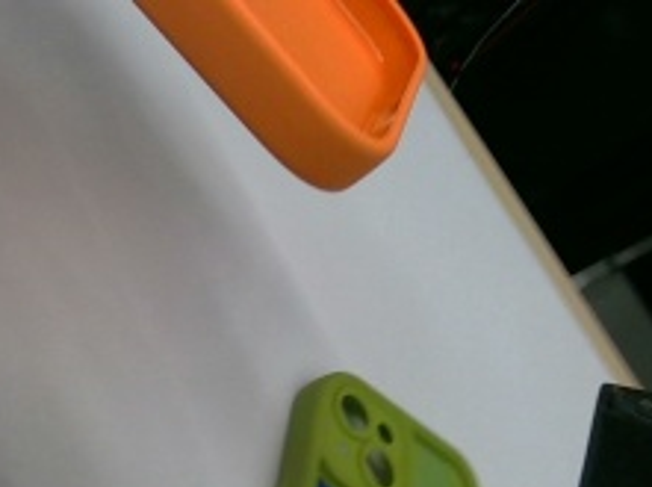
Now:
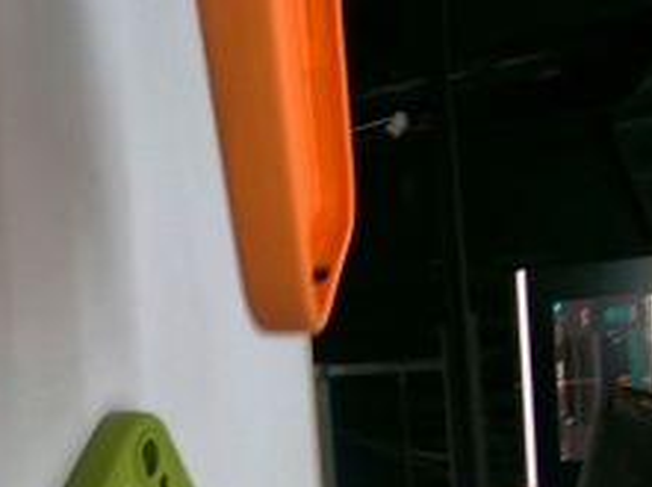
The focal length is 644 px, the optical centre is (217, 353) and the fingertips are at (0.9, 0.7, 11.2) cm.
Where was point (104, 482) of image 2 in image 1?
[310, 449]
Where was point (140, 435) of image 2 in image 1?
[333, 394]
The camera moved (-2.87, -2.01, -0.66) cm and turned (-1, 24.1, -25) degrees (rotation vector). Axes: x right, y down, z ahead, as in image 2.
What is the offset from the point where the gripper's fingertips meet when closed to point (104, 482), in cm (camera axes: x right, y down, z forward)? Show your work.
Match in image 1: (310, 449)
Lens distortion: small
Corrected for the turn = (310, 449) rotated by (1, -24.1, 25) degrees = (-7, 412)
Parallax in x = -7 - 104 = -111 px
Pixels from centre = -7 - 217 = -224 px
Depth = (focal length * move right - pixels from centre * move ahead) / parallax = (644 * (-2.87) - (-224) * (-0.66)) / (-111) = (-1848.28 - 147.84) / (-111) = -1996.12 / (-111) = 18.0 cm
Right of the camera = (x - centre x) * depth / focal length = (104 - 217) * 18.0 / 644 = -3.2 cm
Down from the camera = (y - centre y) * depth / focal length = (482 - 353) * 18.0 / 644 = 3.6 cm
Offset = (right, down, depth) - fingertips = (-3.2, 3.6, 18.0) - (0.9, 0.7, 11.2) = (-4.1, 2.9, 6.8) cm
If I closed now, would that point be between the fingertips? no
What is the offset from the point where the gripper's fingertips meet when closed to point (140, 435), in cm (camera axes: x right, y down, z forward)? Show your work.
Match in image 1: (333, 394)
Lens distortion: small
Corrected for the turn = (333, 394) rotated by (1, -24.1, 25) degrees = (40, 370)
Parallax in x = 40 - 140 = -100 px
Pixels from centre = 40 - 217 = -177 px
Depth = (focal length * move right - pixels from centre * move ahead) / parallax = (644 * (-2.87) - (-177) * (-0.66)) / (-100) = (-1848.28 - 116.82) / (-100) = -1965.1 / (-100) = 19.7 cm
Right of the camera = (x - centre x) * depth / focal length = (140 - 217) * 19.7 / 644 = -2.4 cm
Down from the camera = (y - centre y) * depth / focal length = (435 - 353) * 19.7 / 644 = 2.5 cm
Offset = (right, down, depth) - fingertips = (-2.4, 2.5, 19.7) - (0.9, 0.7, 11.2) = (-3.3, 1.8, 8.5) cm
If I closed now, would that point be between the fingertips? no
